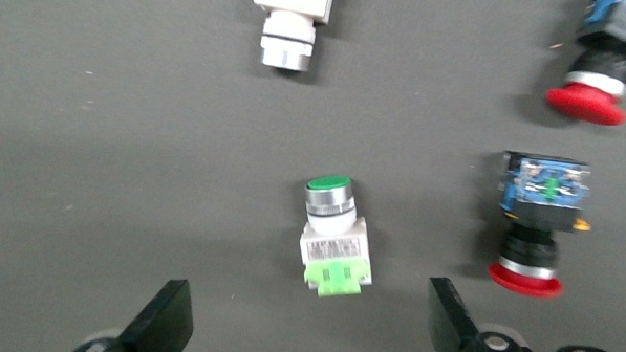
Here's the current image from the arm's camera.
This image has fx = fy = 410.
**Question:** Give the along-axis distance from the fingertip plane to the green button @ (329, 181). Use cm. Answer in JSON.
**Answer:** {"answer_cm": 7.2}

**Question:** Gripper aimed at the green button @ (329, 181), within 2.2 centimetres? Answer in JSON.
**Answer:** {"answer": false}

